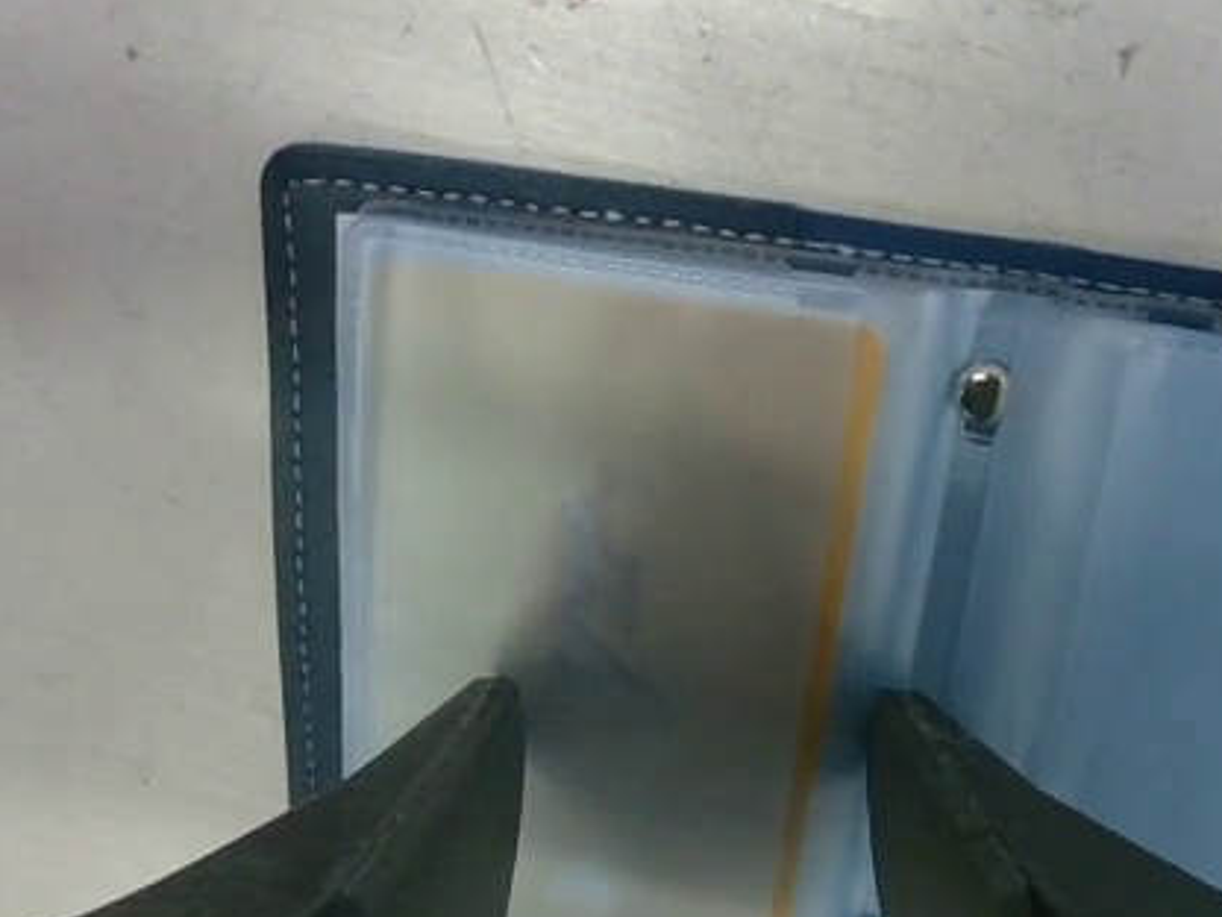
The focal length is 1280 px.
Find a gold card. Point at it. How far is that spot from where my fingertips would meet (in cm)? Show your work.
Where the fingertips would meet: at (689, 710), depth: about 14.9 cm
Gold card: at (618, 430), depth: about 14.1 cm
Forward = object depth - fingertip depth = 14.1 - 14.9 = -0.8 cm
Right of the fingertips: about -0.8 cm
Down from the fingertips: about -3.2 cm
Straight-line distance = sqrt(forward^2 + right^2 + down^2) = sqrt((-0.8)^2 + (-0.8)^2 + (-3.2)^2) = 3.4 cm
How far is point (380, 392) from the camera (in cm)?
14.5
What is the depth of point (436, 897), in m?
0.102
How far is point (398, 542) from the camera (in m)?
0.152
